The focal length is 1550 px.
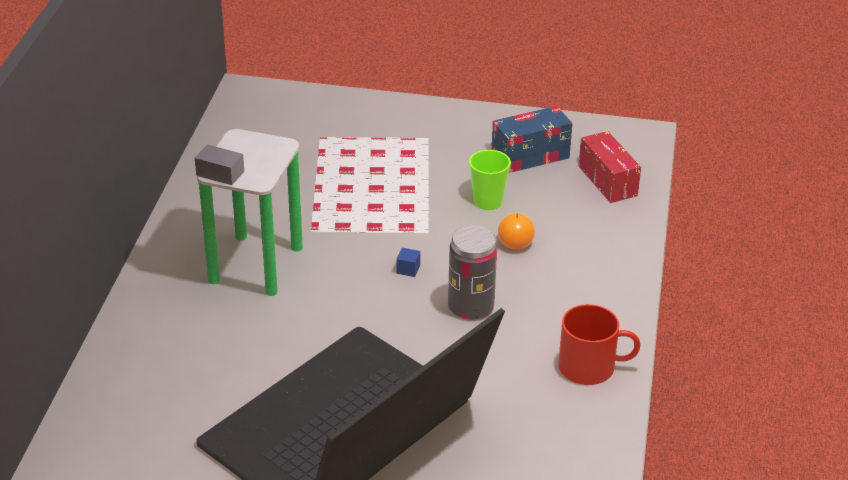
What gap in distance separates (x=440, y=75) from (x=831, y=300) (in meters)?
1.304

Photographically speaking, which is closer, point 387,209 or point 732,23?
point 387,209

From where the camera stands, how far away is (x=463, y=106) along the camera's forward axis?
3.095 m

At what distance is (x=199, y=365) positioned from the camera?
2.498 m

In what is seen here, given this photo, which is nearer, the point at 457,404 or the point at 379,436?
the point at 379,436

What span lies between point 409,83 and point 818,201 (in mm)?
1154

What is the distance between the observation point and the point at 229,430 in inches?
93.24

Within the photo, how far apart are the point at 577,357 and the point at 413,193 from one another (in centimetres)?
56.6

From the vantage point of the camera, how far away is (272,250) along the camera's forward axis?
2576 millimetres

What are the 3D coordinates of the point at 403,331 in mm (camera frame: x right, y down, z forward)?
(-34, 151, 2568)

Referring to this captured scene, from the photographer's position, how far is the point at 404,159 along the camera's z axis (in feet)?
9.679

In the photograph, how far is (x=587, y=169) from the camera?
2904 millimetres

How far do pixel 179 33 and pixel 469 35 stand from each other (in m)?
1.759

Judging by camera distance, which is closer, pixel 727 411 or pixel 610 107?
pixel 727 411

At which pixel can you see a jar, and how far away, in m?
(472,272), 2.522 m

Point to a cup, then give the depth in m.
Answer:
(489,178), 2.772 m

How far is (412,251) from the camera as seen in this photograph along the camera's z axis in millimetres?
2679

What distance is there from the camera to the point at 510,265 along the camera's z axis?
2.706m

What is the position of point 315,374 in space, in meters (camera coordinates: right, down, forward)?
(-0.172, 0.214, 2.467)
